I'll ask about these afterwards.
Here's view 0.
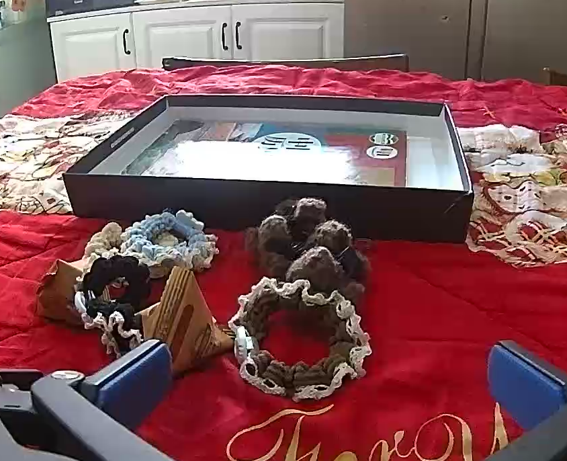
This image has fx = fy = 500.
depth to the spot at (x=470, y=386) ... 0.228 m
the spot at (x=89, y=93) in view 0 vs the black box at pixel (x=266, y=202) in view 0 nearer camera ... the black box at pixel (x=266, y=202) in view 0
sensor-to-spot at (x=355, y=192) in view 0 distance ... 0.337 m
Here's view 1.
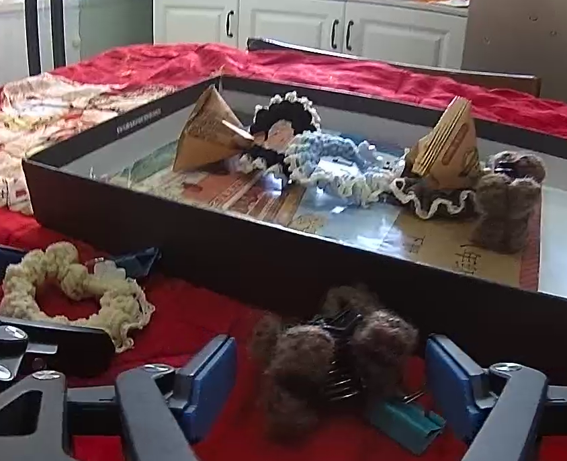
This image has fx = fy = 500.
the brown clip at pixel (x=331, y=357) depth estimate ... 0.139 m
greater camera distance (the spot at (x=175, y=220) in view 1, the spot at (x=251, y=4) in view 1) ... the spot at (x=251, y=4) in view 1
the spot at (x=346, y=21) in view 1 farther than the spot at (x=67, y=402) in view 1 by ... 1.644 m
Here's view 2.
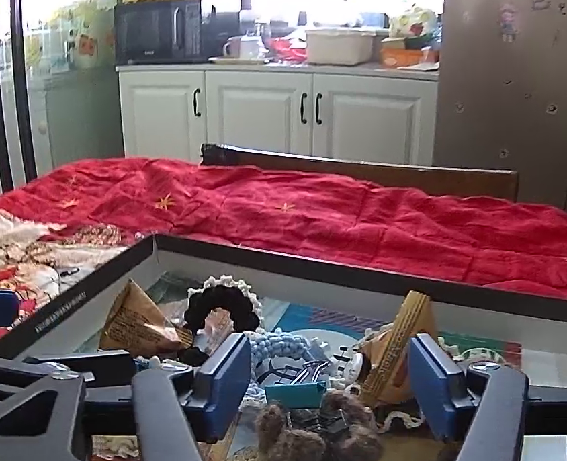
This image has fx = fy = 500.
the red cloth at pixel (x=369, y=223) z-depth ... 0.482 m
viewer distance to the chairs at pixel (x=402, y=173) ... 0.642 m
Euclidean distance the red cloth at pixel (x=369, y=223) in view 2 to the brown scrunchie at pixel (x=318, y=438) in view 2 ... 0.311 m
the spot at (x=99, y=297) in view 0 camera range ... 0.268 m
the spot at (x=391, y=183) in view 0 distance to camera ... 0.416 m
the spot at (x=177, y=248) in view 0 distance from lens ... 0.322 m
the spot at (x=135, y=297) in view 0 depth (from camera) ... 0.288 m
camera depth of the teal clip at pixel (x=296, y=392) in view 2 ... 0.220 m
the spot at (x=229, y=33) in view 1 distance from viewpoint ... 1.940 m
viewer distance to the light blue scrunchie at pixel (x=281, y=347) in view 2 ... 0.267 m
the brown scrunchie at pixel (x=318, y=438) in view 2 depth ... 0.193 m
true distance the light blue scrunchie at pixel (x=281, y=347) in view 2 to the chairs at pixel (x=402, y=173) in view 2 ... 0.429 m
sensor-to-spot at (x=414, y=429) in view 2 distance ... 0.230 m
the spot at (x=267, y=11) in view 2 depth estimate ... 2.068 m
